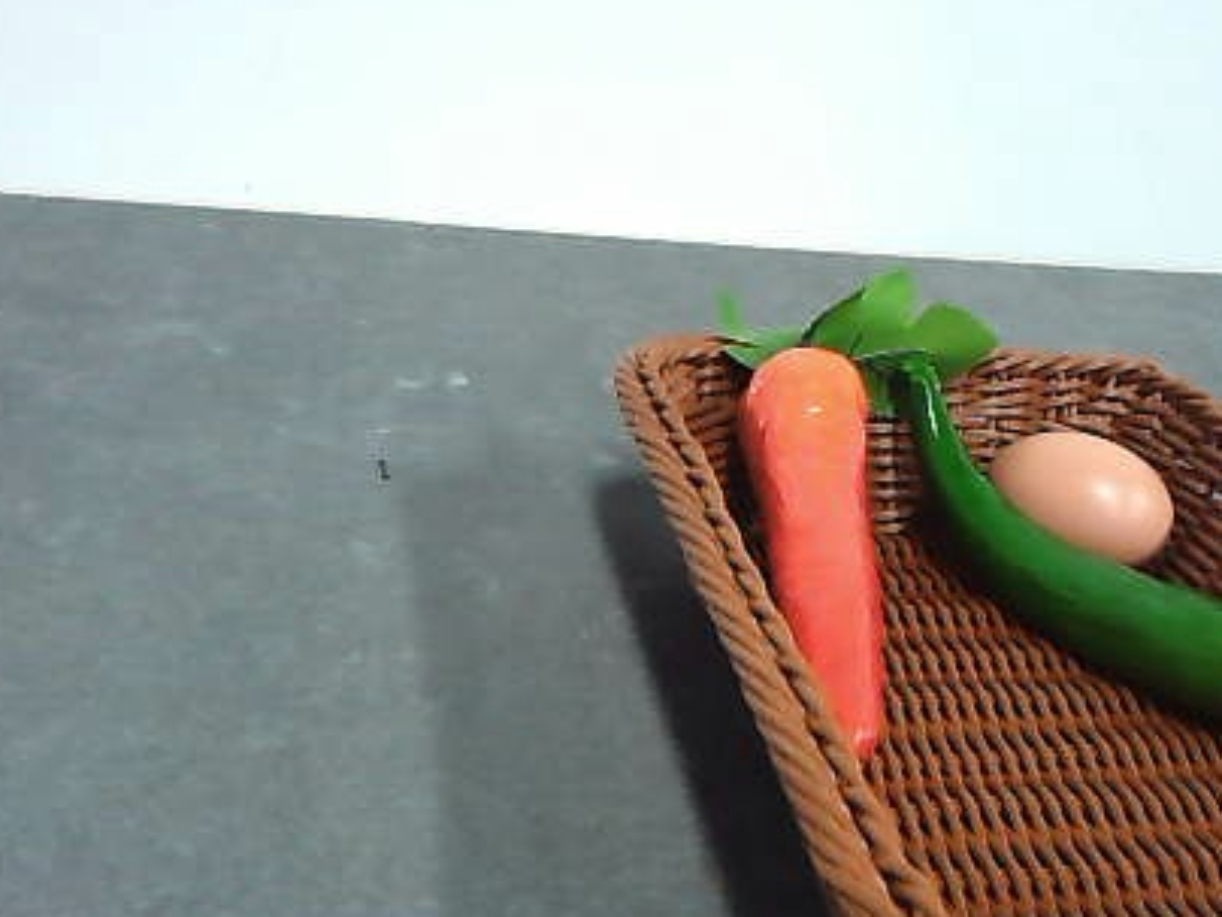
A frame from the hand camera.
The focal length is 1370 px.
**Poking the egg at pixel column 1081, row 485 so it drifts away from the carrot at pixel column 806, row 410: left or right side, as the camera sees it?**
left

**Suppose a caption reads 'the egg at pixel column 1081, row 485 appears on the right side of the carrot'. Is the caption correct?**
yes

